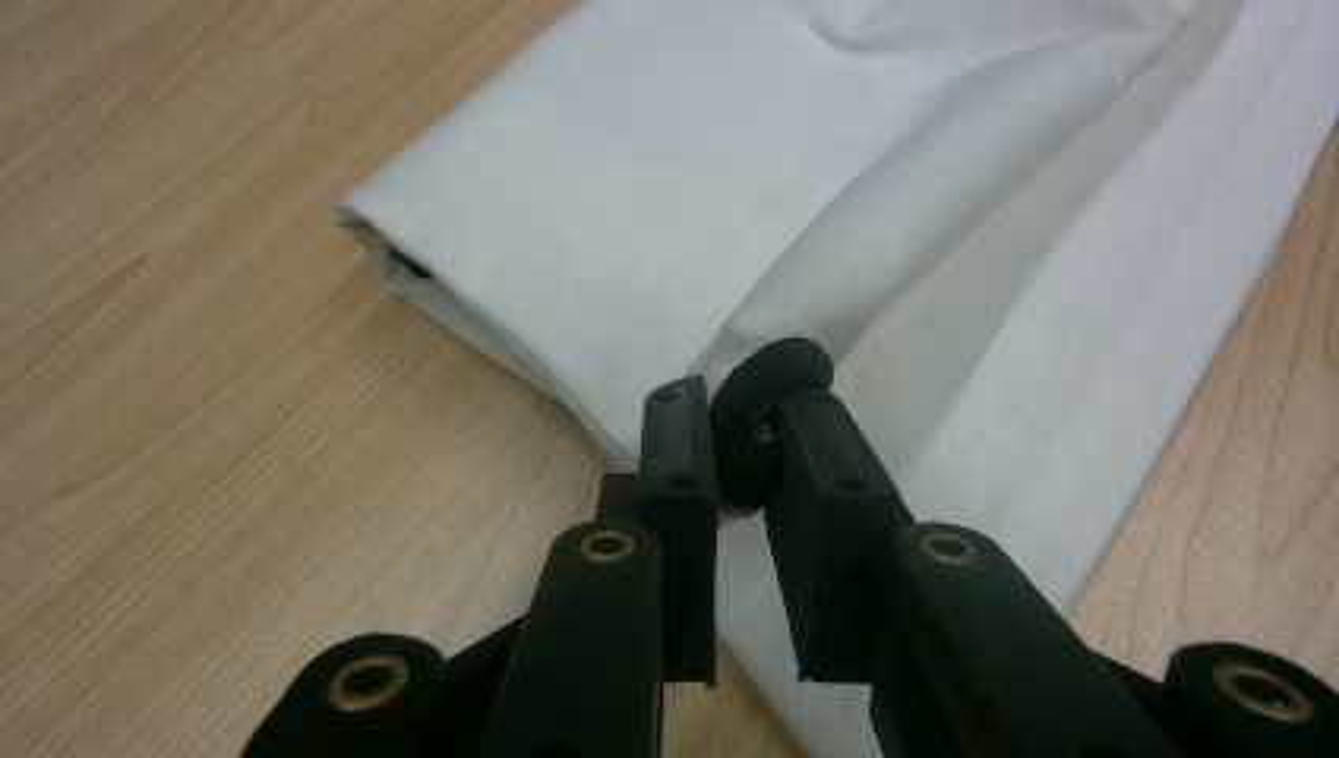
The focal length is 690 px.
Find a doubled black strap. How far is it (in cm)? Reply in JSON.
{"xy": [787, 371], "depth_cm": 10.1}
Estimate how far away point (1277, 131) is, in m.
0.176
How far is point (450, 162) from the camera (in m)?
0.177
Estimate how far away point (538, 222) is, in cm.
16.9
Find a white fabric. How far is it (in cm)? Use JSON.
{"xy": [746, 172], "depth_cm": 17.8}
